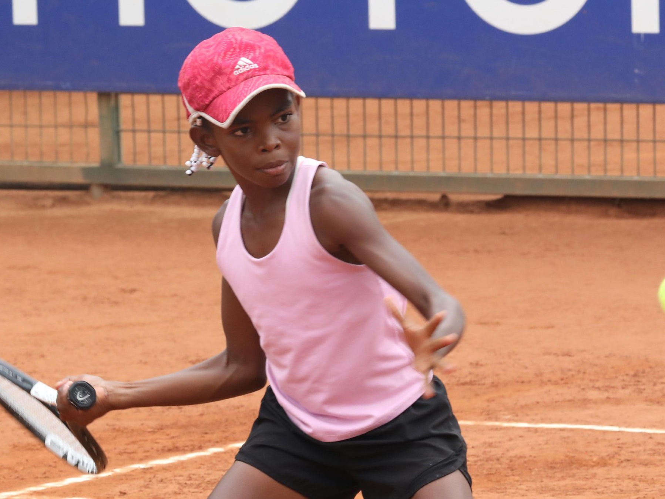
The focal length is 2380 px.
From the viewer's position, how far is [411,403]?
5759 millimetres

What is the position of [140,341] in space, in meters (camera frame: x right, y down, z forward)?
(-1.17, 0.56, 14.45)

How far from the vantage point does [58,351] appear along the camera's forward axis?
14.1 meters

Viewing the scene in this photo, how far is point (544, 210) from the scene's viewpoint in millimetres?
21382

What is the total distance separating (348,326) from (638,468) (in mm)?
4335

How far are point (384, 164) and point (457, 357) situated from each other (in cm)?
1313

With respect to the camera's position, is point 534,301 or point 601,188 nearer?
point 534,301

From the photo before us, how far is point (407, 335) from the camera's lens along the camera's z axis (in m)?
4.42

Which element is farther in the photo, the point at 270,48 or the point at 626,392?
the point at 626,392

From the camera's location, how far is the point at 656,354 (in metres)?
13.4

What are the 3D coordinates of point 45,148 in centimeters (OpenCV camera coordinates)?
(-367, -130, 3050)

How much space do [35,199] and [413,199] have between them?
158 inches

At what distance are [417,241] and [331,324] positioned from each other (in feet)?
46.5

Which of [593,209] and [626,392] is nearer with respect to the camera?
[626,392]

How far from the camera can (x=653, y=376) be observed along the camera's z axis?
12.5 metres

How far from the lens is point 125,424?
1151cm

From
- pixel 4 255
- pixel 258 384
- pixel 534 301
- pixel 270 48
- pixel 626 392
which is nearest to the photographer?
pixel 270 48

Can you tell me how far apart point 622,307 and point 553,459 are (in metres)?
5.57

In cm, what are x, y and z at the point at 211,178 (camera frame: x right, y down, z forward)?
(-110, -64, 2164)

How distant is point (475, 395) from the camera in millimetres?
12042

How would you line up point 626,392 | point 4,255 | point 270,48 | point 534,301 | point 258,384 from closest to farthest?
point 270,48 → point 258,384 → point 626,392 → point 534,301 → point 4,255

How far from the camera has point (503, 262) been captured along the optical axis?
18.2m

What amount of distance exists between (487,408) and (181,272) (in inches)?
269
